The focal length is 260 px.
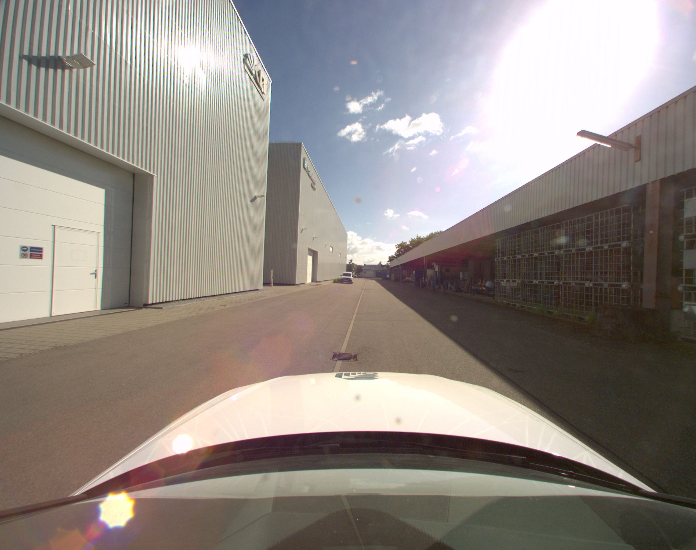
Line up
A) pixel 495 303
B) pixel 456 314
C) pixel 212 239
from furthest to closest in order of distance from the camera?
pixel 495 303, pixel 212 239, pixel 456 314

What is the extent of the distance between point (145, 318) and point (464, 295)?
18.0 meters

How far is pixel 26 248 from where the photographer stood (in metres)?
6.05

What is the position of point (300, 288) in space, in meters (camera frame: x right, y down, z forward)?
(-4.77, 1.31, 23.81)

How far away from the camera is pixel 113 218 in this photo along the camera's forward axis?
8026 mm

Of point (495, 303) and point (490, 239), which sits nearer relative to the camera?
point (495, 303)

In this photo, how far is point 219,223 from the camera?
41.3 feet

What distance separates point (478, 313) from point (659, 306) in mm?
4704

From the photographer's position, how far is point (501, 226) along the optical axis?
13.9m

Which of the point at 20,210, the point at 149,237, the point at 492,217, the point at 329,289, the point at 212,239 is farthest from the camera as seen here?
the point at 329,289

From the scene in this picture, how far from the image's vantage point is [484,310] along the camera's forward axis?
11450 mm

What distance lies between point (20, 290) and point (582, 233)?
54.6 feet

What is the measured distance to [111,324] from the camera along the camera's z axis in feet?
20.7

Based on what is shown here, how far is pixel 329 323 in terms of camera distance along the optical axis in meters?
8.21

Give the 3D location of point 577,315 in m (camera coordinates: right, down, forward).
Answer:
(7.52, 1.40, 8.73)

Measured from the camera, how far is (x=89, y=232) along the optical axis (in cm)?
735

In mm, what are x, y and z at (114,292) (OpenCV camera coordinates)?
(-7447, 590, 8137)

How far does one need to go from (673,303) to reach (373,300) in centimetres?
1125

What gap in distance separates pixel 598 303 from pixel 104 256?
15300mm

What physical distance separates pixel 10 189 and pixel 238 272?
909cm

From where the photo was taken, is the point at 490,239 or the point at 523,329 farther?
the point at 490,239

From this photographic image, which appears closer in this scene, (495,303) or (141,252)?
(141,252)

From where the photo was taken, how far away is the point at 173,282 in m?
9.69
